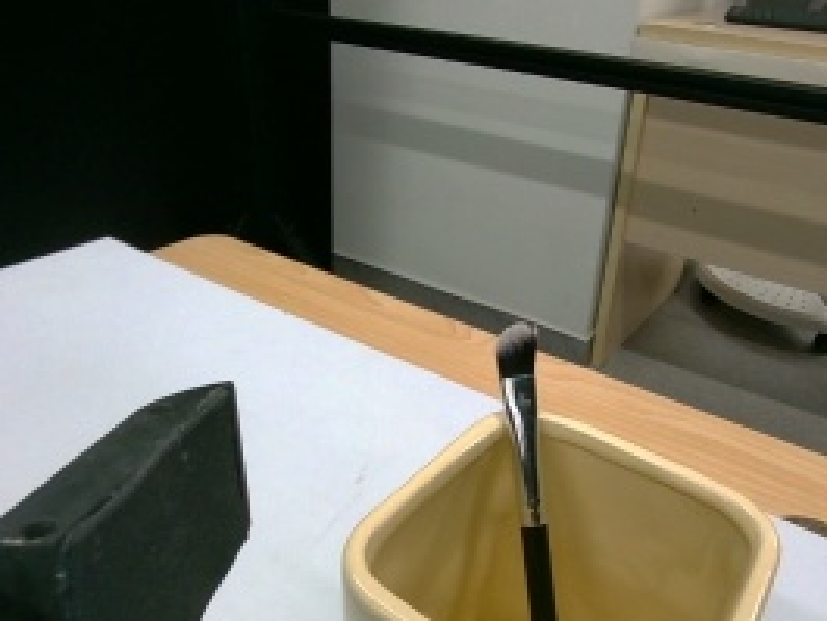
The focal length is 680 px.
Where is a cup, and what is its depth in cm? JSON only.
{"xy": [663, 544], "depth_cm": 18.4}
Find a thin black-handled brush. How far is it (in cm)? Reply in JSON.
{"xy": [516, 344], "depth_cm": 18.3}
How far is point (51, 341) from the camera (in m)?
0.41
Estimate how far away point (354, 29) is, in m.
1.21
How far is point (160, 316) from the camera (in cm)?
44.5
